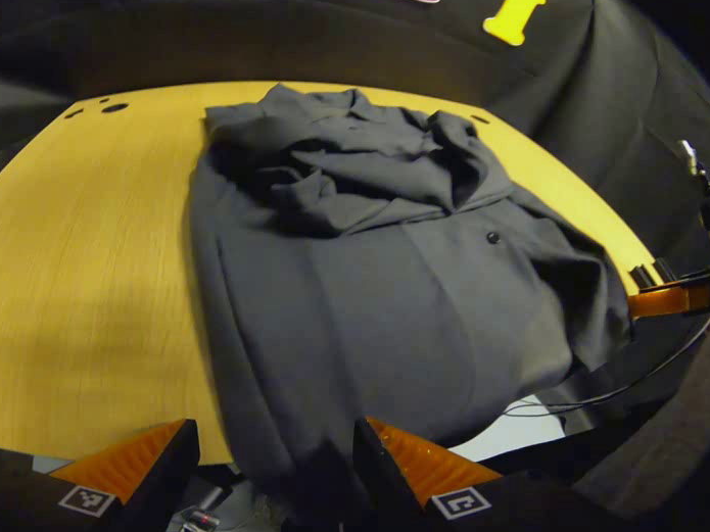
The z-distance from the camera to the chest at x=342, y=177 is 25.5 centimetres.
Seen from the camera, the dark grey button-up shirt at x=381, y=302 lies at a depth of 21.8 centimetres.
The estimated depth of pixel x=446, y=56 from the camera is 59.9 centimetres.
